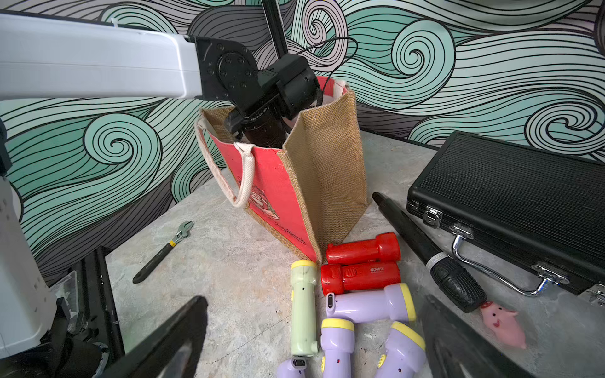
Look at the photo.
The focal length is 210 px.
Operator: Tell me: left or right, which way does the black microphone located at (454, 281) have to move in this photo to be in line with the gripper?
A: right B: left
Robot: B
Operator: is the black ribbed case located at (526, 196) farther than 35 inches from the gripper fingertips, measured straight-line?
A: Yes B: No
Robot: B
Operator: Relative to the photo, should the black microphone located at (454, 281) be pushed down or up so it arrives at the black ribbed case located at (526, 196)?
A: up B: down
Robot: A
